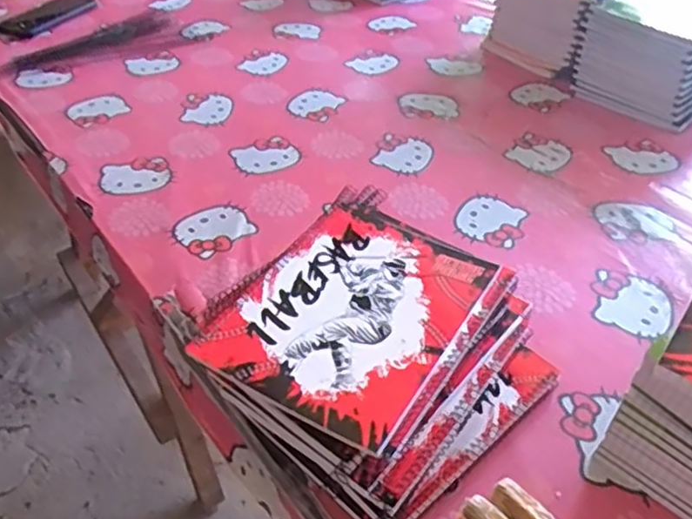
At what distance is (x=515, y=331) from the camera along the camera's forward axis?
1.693 feet

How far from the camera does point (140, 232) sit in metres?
0.671

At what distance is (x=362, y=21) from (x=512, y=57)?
273 millimetres

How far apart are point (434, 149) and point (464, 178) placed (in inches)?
2.76

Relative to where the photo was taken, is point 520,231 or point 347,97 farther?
point 347,97

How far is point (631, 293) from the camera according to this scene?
62.0 cm

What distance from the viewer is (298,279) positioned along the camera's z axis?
1.622 ft

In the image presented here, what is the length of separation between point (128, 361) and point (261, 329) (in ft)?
3.278

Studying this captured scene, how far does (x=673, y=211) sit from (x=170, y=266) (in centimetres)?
54.0

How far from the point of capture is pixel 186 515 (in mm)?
1345

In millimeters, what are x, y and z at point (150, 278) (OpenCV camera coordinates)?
(-184, 17, 614)

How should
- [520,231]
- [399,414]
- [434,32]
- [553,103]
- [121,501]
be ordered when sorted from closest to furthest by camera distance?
[399,414], [520,231], [553,103], [434,32], [121,501]

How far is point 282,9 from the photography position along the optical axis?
3.789 ft

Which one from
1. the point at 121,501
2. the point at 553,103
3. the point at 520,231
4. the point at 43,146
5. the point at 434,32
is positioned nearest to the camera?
the point at 520,231

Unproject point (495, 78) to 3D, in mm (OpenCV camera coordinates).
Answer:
(221, -267, 963)

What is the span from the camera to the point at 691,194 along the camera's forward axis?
0.744 m

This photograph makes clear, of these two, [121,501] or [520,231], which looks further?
[121,501]

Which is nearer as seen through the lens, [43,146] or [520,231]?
[520,231]

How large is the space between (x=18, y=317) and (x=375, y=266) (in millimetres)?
1595

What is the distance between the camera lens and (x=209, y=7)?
116.3 cm

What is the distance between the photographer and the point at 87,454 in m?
1.451

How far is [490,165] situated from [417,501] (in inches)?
17.76

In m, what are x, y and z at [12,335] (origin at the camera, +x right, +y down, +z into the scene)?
(-0.883, 0.201, 1.733)
